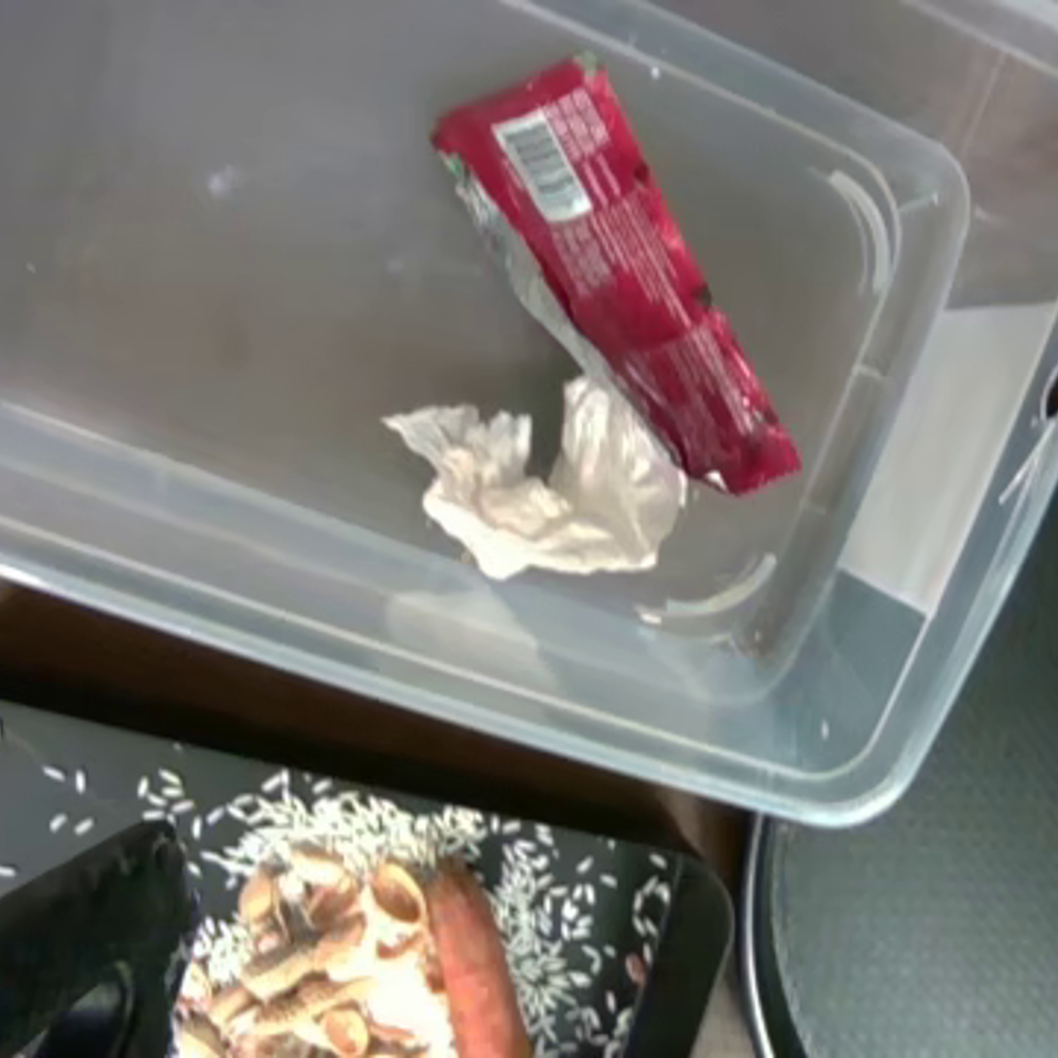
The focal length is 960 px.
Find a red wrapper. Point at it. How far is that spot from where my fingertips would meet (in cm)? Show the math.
Where the fingertips would meet: pixel (653, 869), depth ≈ 9.5 cm
Red wrapper: pixel (615, 280), depth ≈ 26.7 cm
Forward = object depth - fingertip depth = 26.7 - 9.5 = 17.2 cm
Right of the fingertips ≈ -1.2 cm
Down from the fingertips ≈ -10.4 cm
Total distance = sqrt(forward^2 + right^2 + down^2) = sqrt(17.2^2 + (-1.2)^2 + (-10.4)^2) = 20.1 cm
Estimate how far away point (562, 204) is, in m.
0.269
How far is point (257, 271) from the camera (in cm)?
28.3
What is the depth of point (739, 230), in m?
0.298
